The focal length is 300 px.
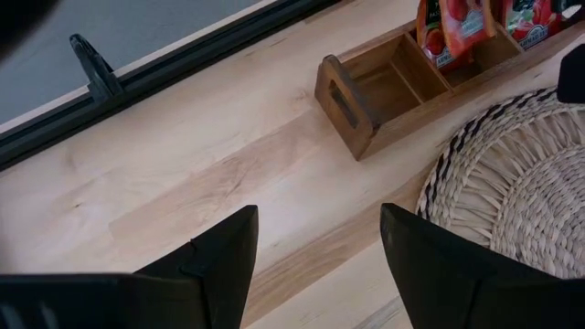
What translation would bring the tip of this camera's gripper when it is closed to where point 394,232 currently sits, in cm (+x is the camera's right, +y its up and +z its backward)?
(2.2, -0.2, 1.6)

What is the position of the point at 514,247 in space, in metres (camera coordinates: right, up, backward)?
(0.181, -0.066, -0.241)

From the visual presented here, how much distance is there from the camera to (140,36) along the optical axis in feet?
0.954

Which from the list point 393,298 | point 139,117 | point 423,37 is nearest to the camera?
point 393,298

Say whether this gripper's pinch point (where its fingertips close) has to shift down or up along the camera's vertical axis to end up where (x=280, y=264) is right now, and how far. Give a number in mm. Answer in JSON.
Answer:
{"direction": "down", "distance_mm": 59}

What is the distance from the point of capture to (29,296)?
35 millimetres

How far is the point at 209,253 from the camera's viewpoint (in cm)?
6.9

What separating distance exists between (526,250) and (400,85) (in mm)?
176

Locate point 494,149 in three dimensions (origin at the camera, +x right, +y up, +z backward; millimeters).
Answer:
(182, 16, -266)

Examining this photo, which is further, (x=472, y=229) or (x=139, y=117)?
(x=139, y=117)

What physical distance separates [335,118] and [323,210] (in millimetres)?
82

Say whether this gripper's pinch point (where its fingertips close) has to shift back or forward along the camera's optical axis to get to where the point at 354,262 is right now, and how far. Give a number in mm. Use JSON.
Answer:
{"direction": "forward", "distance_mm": 131}

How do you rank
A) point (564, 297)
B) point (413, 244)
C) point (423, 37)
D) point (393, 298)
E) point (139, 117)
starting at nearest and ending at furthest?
point (564, 297)
point (413, 244)
point (393, 298)
point (423, 37)
point (139, 117)

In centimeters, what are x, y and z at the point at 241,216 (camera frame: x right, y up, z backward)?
(-1.7, -1.6, -9.5)

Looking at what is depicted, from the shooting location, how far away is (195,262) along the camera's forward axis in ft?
0.212

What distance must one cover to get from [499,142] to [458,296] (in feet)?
0.853

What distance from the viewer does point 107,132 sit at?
27.0 centimetres

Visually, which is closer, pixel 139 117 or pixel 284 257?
pixel 284 257

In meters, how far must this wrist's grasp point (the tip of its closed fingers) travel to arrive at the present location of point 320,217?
0.144

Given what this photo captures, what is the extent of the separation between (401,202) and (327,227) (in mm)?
68

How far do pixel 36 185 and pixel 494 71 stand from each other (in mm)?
397

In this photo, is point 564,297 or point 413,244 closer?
point 564,297

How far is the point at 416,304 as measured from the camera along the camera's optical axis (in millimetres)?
82

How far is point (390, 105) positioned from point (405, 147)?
0.135ft

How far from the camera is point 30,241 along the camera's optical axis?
0.787 ft

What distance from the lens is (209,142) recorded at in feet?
0.884

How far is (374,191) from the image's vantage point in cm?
25.8
